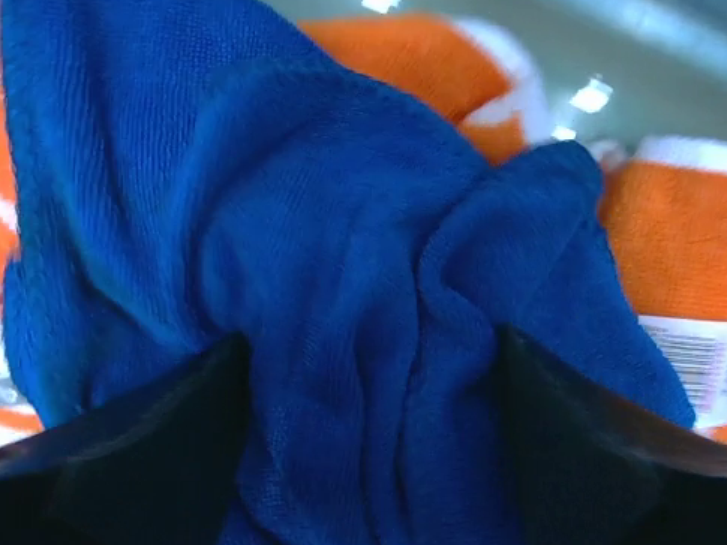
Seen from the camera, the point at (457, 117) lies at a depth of 13.6 centimeters.
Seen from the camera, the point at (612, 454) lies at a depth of 7.3 centimeters.
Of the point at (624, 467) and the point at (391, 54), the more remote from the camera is the point at (391, 54).
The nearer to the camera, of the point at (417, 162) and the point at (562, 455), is the point at (562, 455).
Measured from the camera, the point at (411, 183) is 12.4 centimeters away.
